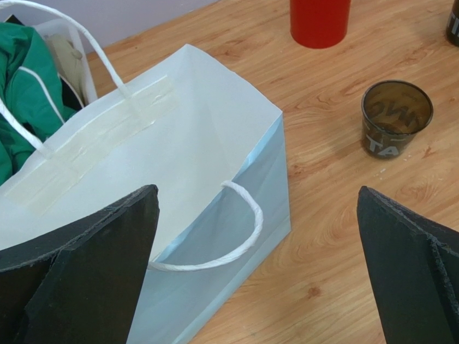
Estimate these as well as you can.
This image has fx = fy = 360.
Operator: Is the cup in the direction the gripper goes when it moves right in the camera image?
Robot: yes
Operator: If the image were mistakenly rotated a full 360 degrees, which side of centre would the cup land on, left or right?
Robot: right
